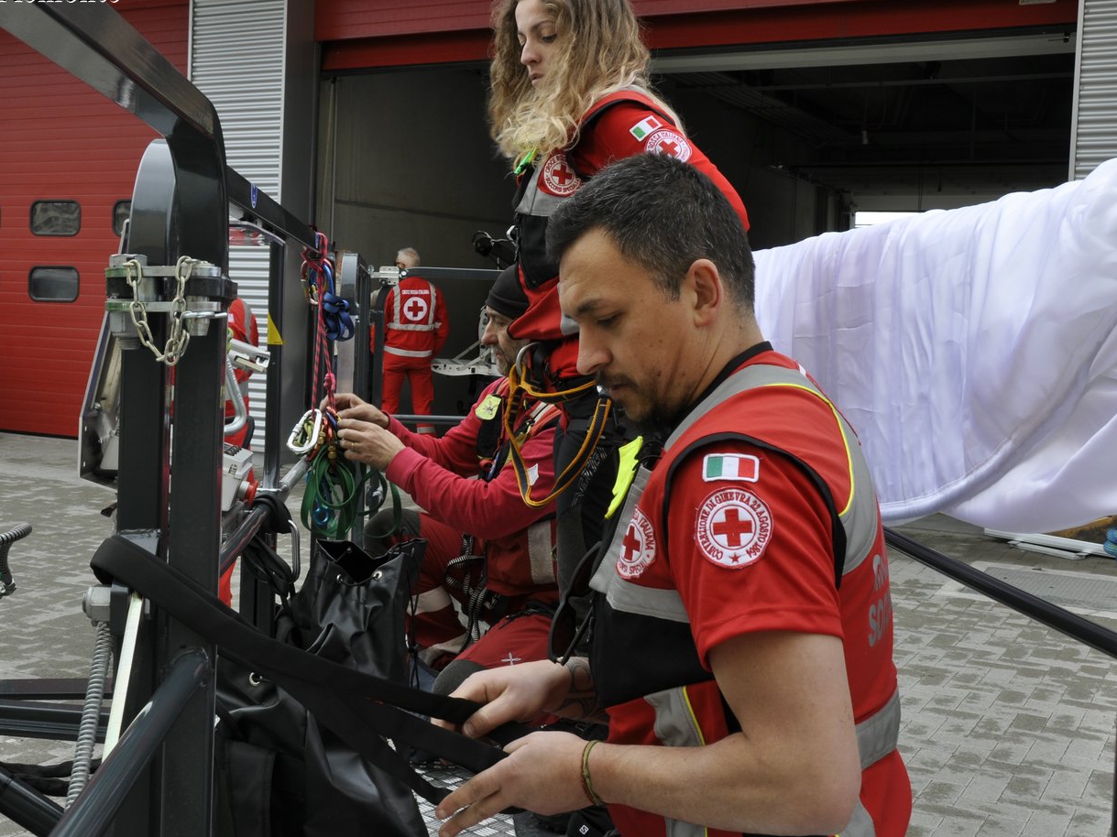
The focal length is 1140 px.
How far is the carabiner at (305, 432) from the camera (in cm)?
282.7
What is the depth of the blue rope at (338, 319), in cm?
300.8
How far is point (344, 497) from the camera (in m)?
2.955
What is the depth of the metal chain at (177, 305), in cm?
148.5
